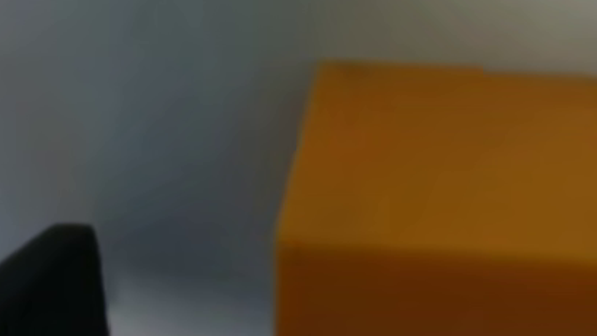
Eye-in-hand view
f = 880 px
> gap between jaw tips and the orange block seen at column 485, row 225, in centimeters? Roughly is fine. Say it as you would aloud.
three centimetres
